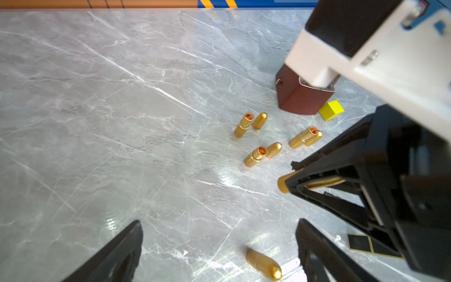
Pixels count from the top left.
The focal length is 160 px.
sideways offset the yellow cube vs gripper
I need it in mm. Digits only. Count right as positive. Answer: +242
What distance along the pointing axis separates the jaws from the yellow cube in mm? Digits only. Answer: 269
